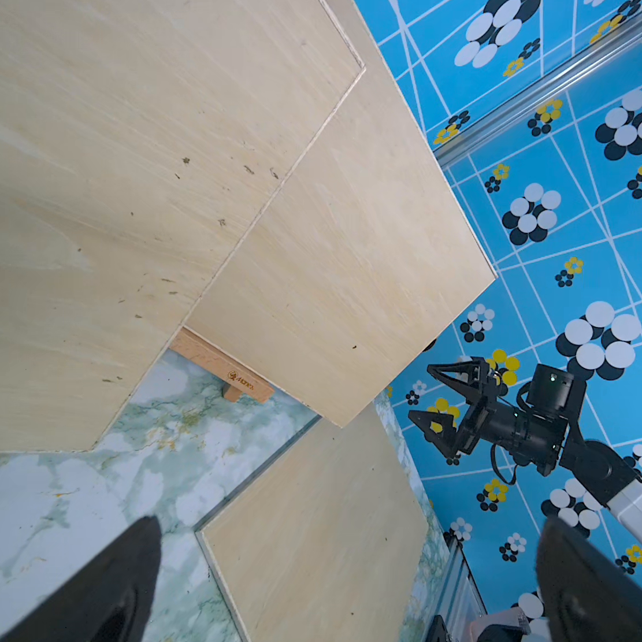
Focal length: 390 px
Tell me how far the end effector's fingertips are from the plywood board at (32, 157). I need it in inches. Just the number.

7.0

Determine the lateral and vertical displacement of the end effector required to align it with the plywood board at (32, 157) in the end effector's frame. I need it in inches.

4.9 to the left / 2.8 up

